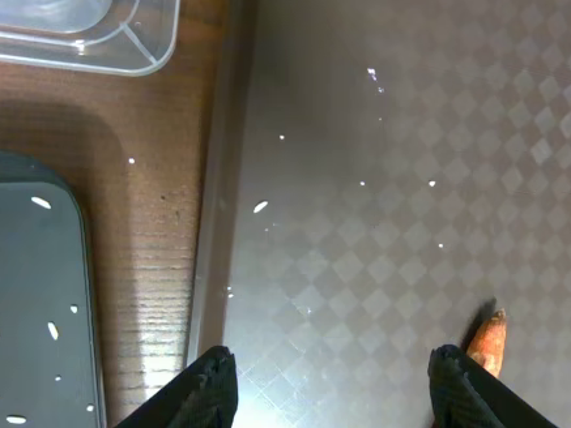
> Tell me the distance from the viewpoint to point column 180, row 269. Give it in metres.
0.194
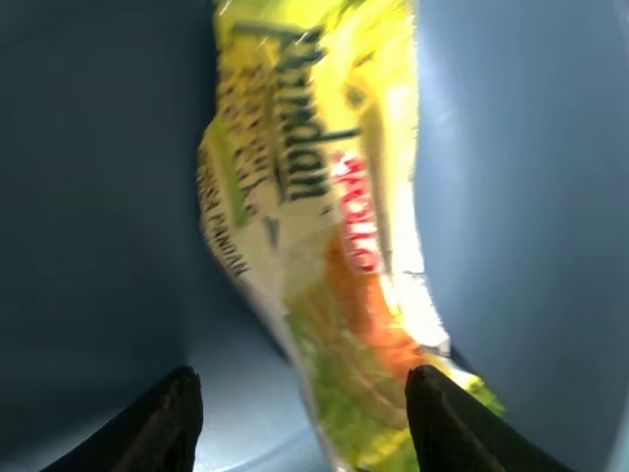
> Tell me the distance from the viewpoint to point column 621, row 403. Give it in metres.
0.106
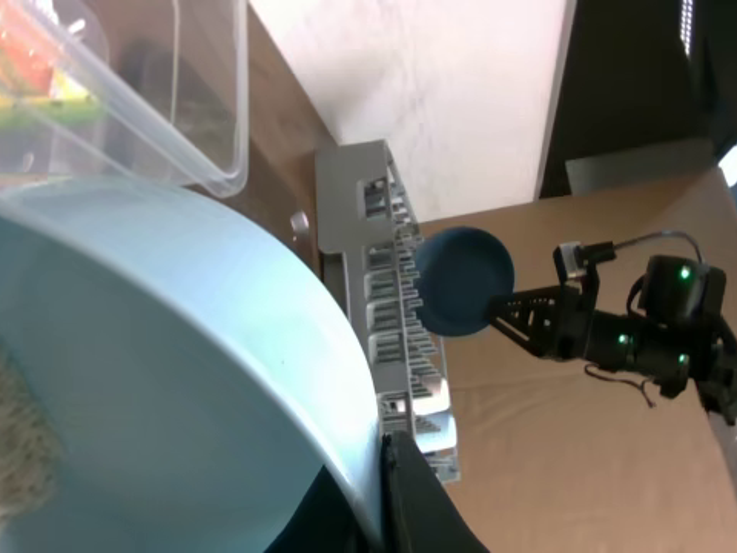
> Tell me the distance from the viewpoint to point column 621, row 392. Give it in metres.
1.045
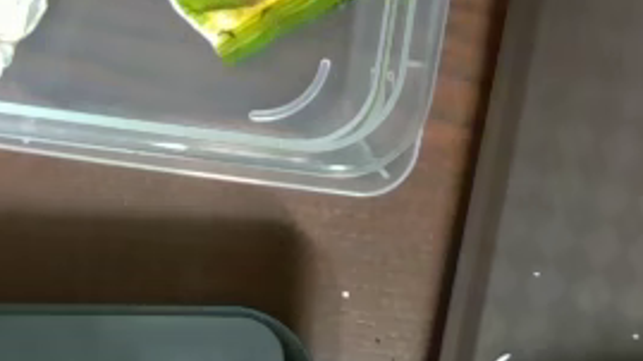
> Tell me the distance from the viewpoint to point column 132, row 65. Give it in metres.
0.260
